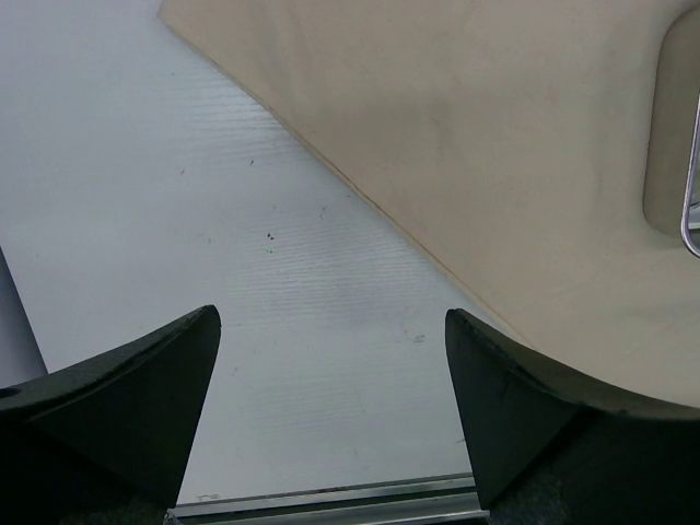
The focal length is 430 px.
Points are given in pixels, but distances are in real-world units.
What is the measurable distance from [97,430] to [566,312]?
1.071 ft

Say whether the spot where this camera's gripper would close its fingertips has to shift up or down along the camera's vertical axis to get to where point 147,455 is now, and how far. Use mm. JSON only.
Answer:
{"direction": "down", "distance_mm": 26}

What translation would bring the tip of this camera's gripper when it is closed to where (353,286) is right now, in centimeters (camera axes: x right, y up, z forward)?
(0.9, 0.4, 16.4)

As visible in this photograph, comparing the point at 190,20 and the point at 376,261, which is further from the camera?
the point at 376,261

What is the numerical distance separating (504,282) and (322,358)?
0.148 metres

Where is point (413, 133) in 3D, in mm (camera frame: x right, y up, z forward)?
(43, 87, 280)

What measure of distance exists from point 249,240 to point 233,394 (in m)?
0.127

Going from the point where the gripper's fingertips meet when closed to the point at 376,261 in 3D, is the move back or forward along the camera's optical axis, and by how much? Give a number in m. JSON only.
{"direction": "forward", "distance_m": 0.159}

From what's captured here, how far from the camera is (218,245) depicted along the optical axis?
300 mm

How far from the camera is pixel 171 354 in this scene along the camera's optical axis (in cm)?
10.9

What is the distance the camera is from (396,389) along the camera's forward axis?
1.126ft

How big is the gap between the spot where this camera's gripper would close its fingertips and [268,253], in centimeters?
16.4

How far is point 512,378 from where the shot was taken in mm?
89

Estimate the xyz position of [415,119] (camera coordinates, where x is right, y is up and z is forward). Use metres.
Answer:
(0.044, 0.095, 0.277)

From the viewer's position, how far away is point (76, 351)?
0.321 metres

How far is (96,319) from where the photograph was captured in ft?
1.029

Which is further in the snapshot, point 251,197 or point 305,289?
point 305,289

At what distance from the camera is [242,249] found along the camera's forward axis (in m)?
0.301

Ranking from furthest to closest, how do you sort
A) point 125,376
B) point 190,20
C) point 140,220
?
point 140,220 → point 190,20 → point 125,376

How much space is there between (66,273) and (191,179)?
0.116 metres

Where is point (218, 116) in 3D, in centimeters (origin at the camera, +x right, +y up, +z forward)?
(-8.2, 9.6, 27.2)

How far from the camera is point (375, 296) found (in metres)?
0.317

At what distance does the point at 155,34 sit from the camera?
10.06 inches

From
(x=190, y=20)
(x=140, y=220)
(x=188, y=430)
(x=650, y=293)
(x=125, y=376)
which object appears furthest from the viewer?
(x=650, y=293)

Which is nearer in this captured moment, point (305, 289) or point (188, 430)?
point (188, 430)

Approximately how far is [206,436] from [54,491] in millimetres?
309

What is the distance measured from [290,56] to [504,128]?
145 mm
